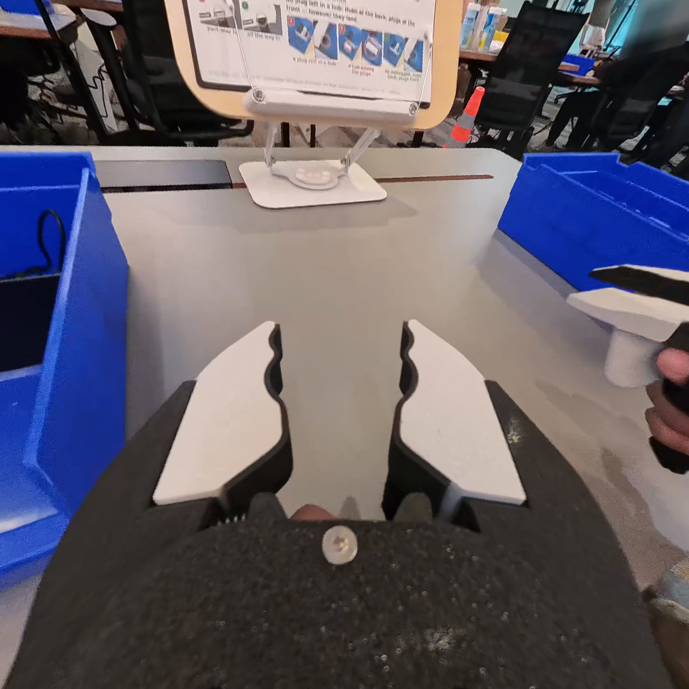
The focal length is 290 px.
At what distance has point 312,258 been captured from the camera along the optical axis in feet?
1.182

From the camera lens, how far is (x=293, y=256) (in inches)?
14.14

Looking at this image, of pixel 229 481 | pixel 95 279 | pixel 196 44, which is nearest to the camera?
pixel 229 481

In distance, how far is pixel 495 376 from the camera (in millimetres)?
275

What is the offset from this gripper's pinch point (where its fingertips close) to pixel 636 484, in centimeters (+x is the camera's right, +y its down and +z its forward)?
(22.7, 11.8, 8.0)

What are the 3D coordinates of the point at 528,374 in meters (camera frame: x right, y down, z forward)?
(0.179, 0.029, 0.282)

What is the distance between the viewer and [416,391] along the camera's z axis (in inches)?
3.39

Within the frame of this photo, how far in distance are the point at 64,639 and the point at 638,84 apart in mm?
4076

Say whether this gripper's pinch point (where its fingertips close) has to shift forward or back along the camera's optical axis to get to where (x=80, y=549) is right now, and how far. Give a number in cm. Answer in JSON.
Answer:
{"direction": "back", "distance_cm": 9.1}

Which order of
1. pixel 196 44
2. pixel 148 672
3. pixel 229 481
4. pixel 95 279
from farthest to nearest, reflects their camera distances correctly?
pixel 196 44
pixel 95 279
pixel 229 481
pixel 148 672

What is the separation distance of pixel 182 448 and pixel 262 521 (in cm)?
3.0

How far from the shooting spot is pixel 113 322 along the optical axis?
0.221 metres

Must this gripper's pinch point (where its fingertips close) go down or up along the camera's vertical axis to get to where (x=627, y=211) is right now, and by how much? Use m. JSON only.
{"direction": "up", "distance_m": 0.132}

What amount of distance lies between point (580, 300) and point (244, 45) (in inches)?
16.00

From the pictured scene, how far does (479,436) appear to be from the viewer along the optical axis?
2.85 inches

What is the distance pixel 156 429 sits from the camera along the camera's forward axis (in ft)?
0.244

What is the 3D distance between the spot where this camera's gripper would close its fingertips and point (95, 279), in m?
0.178

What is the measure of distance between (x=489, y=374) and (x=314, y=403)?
169 mm

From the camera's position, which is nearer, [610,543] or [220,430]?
[610,543]

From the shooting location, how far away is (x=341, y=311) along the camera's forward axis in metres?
0.307

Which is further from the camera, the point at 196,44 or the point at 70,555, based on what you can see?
the point at 196,44

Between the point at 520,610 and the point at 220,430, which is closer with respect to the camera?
the point at 520,610

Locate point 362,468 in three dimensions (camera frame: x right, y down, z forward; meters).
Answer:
(0.013, 0.089, 0.207)

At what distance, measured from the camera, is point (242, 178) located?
0.473m

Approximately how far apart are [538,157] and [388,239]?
24.0 centimetres

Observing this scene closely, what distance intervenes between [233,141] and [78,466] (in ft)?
10.243

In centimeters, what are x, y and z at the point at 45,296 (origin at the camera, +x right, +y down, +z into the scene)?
(-19.0, -3.1, 18.4)
